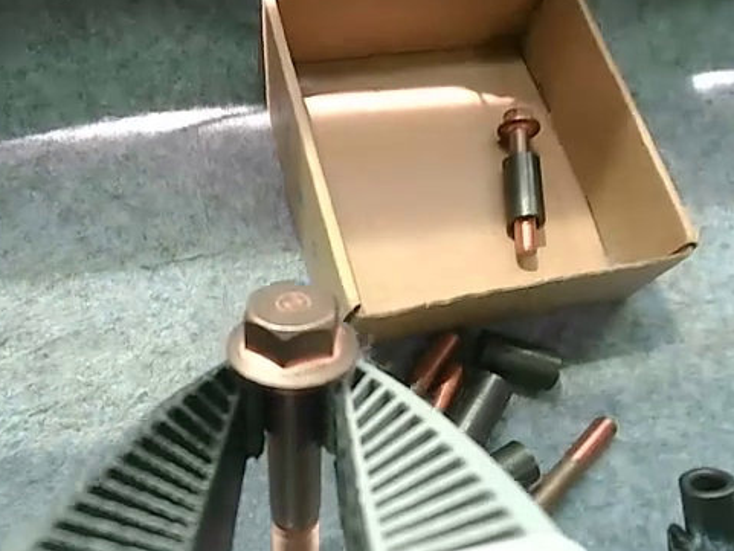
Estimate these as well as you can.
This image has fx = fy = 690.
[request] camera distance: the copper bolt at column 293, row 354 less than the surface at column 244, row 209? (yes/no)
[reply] yes
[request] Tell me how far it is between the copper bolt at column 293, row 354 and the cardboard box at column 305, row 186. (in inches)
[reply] 6.7 in
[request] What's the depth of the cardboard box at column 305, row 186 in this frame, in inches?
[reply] 11.0 in
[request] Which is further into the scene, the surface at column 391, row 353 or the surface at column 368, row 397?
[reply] the surface at column 391, row 353
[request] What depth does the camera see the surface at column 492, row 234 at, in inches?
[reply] 13.1 in
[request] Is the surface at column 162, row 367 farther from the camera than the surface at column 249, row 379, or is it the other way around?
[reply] the surface at column 162, row 367
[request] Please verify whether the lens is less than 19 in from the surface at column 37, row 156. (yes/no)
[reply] yes
